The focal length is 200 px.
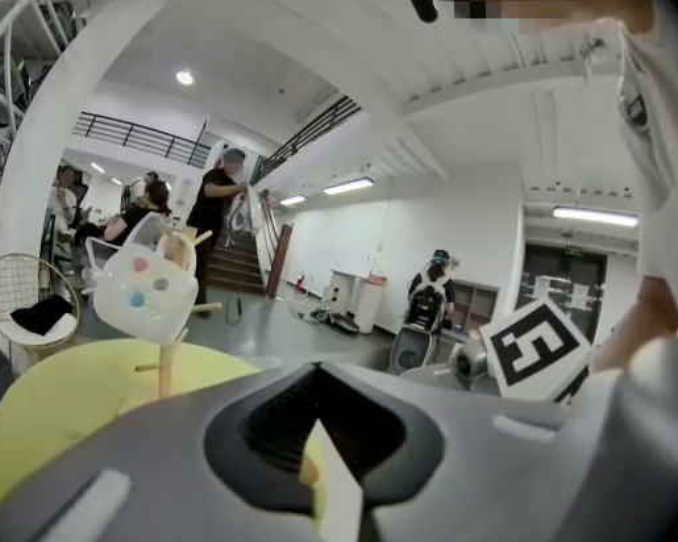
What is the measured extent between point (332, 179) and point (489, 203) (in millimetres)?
2714

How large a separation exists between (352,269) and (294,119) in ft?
18.209

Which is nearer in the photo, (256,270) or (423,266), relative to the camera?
(423,266)

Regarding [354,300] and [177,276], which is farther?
[354,300]

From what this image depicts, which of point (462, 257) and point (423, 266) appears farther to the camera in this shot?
point (423, 266)

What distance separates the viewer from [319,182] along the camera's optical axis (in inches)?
152.44

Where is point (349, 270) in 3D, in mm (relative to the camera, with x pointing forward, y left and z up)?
(3536, -190, 12)

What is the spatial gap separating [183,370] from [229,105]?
23.206 feet

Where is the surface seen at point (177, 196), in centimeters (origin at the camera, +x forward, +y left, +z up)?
(433.6, 455.5, 216.3)

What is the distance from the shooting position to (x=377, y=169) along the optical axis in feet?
9.975

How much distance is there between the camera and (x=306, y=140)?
3.729 meters

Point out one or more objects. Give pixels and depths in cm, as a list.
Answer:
- bag [146, 286]: 13.9 cm

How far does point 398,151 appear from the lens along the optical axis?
8.080 feet

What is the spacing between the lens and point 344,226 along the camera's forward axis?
381.7 cm

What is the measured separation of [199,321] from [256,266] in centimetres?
198.9

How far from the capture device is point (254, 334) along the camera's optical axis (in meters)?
1.596

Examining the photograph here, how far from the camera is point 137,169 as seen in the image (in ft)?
11.314

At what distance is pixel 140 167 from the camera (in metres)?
3.480
